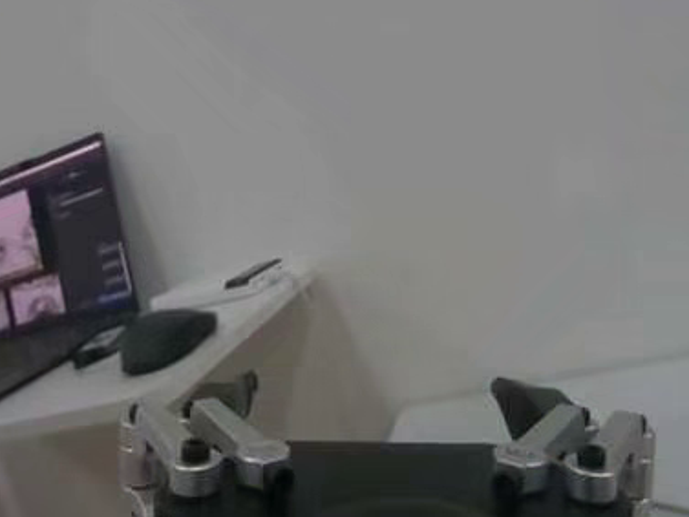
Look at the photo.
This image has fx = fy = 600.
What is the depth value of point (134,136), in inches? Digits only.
32
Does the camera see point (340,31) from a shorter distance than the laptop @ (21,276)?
Yes
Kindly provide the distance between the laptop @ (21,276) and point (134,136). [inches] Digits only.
11
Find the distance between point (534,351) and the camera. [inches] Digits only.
28
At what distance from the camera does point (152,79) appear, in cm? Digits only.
78
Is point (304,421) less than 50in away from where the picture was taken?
Yes
